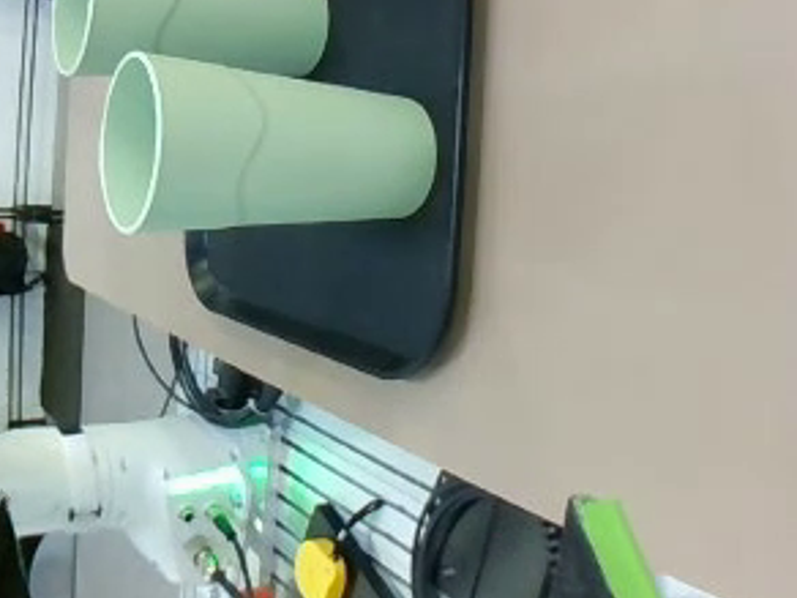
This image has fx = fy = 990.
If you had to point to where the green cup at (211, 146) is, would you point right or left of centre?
Left
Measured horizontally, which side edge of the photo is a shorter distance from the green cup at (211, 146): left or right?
Left
